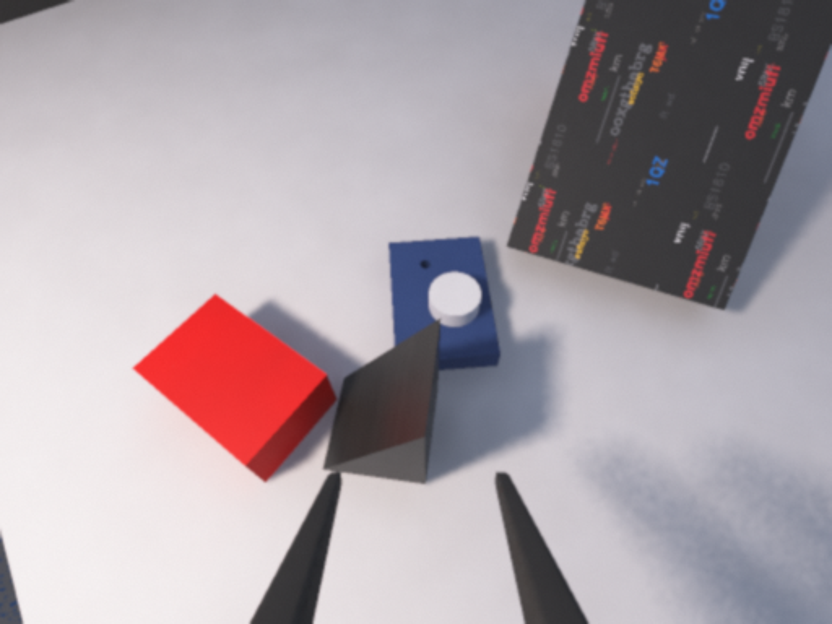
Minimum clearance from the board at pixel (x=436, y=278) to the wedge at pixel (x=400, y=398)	0.7 centimetres
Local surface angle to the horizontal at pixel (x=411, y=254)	1 degree
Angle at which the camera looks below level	59 degrees
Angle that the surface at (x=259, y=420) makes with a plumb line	90 degrees
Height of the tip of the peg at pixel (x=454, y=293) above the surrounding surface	1.3 centimetres
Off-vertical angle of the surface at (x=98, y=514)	90 degrees
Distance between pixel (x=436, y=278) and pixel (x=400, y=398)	9.5 centimetres
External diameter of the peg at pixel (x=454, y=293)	3.0 centimetres
